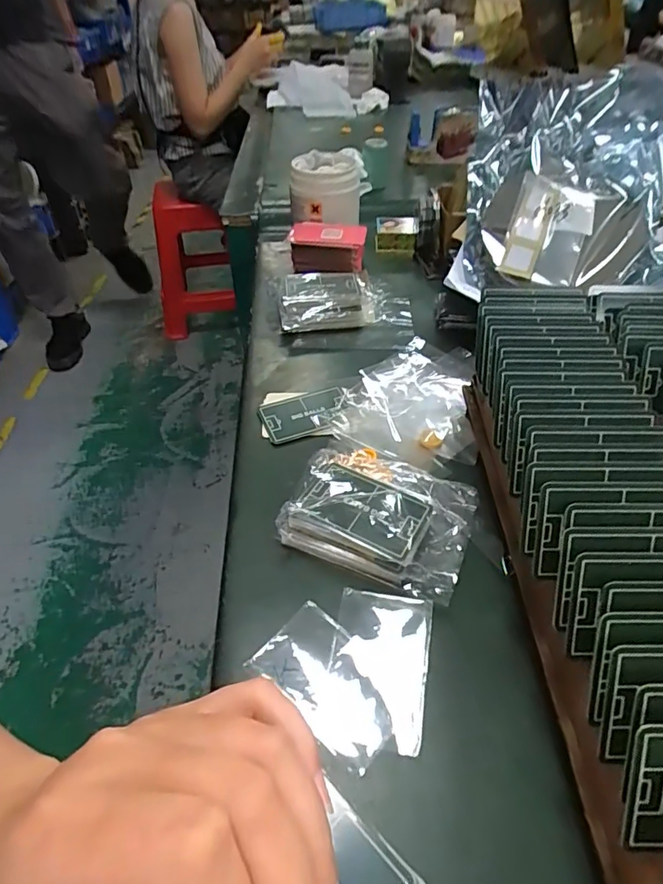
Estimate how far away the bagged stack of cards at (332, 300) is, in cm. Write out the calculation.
Edge pixels: (278, 304), (375, 304)
Real size: about 11.2 cm
Size in the image = 375 - 278 = 97 px
Focal length: about 500 px
Depth = focal length * real size / size in the image = 500 * 11.2 / 97 = 57.7 cm
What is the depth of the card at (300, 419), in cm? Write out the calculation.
Edge pixels: (257, 415), (343, 394)
Real size: about 8.2 cm
Size in the image = sqrt((343 - 257)^2 + (415 - 394)^2) = 89 px
Depth = focal length * real size / size in the image = 500 * 8.2 / 89 = 46.1 cm
